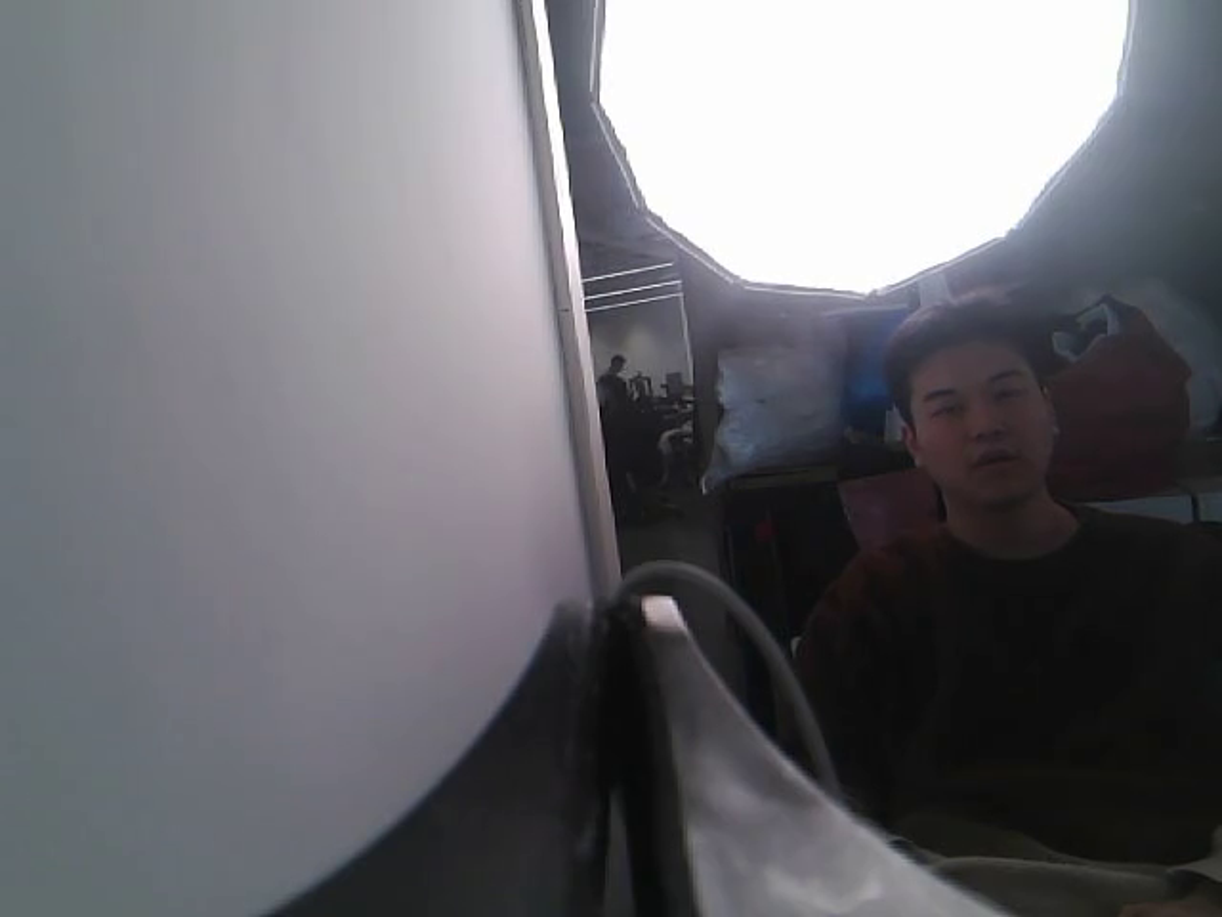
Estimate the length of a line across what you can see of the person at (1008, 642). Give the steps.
Actual size ≈ 63.8 cm
Opposite edges: (1008, 300), (1008, 854)
Apparent size = 854 - 300 = 554 px
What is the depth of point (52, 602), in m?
0.581
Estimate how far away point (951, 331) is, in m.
1.206
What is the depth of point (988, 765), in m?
1.093
